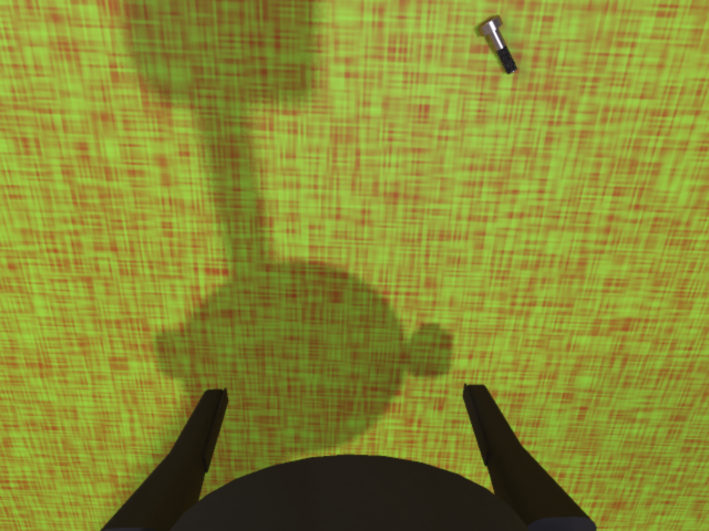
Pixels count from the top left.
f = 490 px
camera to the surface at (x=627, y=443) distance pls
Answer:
236 mm
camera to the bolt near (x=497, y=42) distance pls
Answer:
160 mm
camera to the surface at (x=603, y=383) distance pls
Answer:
222 mm
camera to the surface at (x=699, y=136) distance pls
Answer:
178 mm
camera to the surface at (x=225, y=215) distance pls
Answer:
191 mm
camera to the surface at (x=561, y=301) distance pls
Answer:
205 mm
